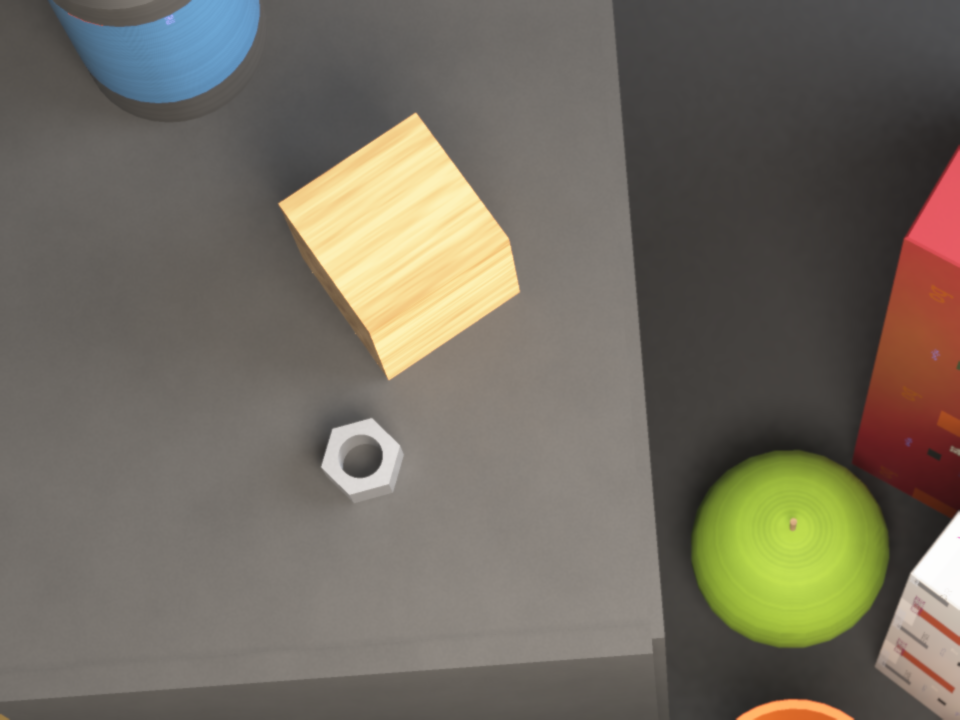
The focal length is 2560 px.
camera range to the cube near x=402, y=245 - 67.8 centimeters
camera range to the nut near x=356, y=438 - 70.3 centimeters
camera range to the spot at x=910, y=353 - 86.6 centimeters
